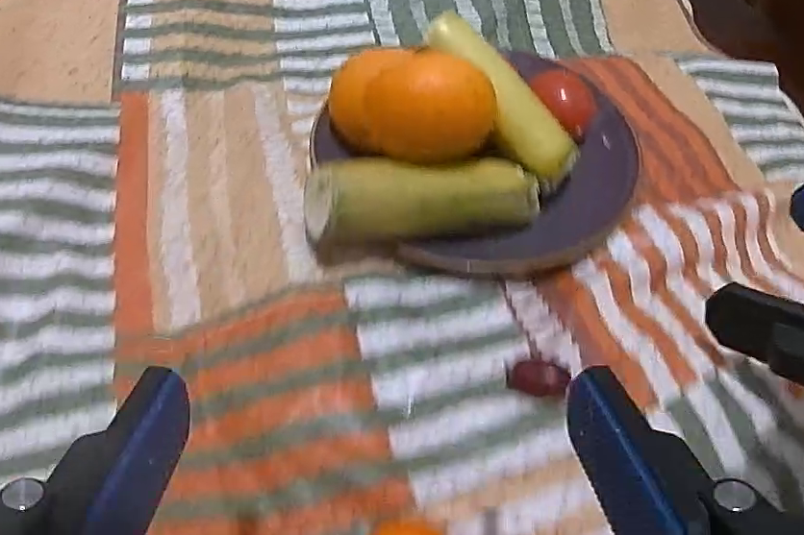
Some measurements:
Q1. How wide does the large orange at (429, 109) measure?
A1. 2.4 inches

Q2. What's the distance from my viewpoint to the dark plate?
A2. 12.3 inches

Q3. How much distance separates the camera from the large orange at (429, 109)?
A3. 10.2 inches

